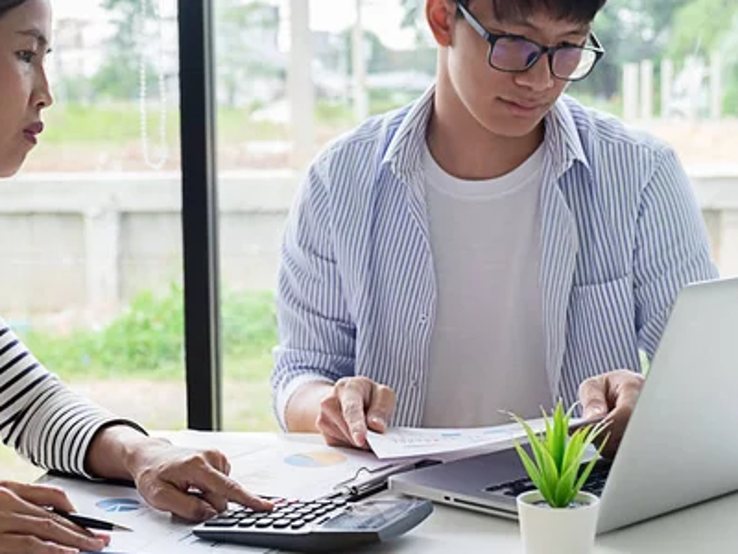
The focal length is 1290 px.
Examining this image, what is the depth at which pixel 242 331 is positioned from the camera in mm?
2537

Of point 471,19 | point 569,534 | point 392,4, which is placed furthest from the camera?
point 392,4

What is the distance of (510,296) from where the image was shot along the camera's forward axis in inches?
77.8

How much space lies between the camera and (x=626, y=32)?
244 cm

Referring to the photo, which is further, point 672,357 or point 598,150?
point 598,150

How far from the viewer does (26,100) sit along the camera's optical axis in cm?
158

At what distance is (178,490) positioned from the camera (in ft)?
4.41

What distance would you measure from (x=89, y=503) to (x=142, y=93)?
125cm

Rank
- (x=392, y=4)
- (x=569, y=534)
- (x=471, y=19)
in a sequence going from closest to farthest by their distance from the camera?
(x=569, y=534), (x=471, y=19), (x=392, y=4)

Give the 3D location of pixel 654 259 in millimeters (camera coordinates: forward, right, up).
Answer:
(1944, 426, 26)

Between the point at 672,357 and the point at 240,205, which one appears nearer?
the point at 672,357

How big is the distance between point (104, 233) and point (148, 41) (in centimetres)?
39

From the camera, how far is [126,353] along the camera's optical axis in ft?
8.46

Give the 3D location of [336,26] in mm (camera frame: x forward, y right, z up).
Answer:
(2465, -62, 479)

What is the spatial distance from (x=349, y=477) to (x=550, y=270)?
24.4 inches

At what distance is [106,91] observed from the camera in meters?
2.49

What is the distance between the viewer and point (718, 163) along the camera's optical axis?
2.50 m

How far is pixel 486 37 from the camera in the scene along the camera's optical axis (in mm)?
1813

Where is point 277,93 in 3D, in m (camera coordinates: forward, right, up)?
(2.48, -0.18, 0.36)

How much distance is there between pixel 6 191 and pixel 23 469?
58 cm

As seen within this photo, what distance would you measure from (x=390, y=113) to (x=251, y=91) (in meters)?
0.46

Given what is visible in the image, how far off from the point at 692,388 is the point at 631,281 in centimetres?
74

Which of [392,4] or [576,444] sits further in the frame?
[392,4]
